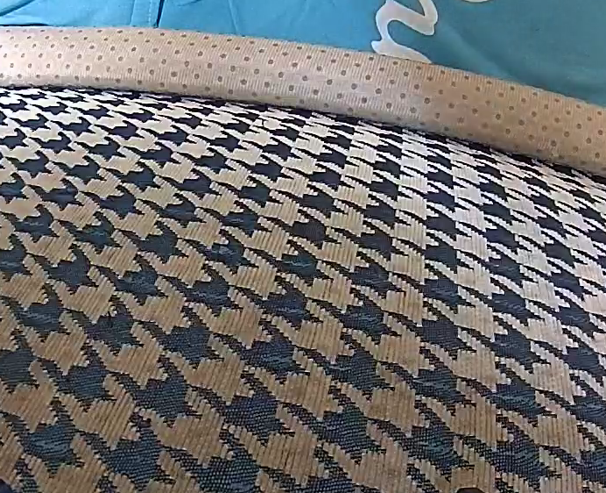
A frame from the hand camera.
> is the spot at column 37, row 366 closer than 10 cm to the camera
no
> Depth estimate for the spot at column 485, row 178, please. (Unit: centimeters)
31.6 cm
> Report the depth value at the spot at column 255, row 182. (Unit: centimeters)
28.1 cm
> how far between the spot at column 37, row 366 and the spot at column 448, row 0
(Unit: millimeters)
314 mm
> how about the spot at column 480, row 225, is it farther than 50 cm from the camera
no
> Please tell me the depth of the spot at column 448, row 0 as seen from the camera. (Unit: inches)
14.5 in
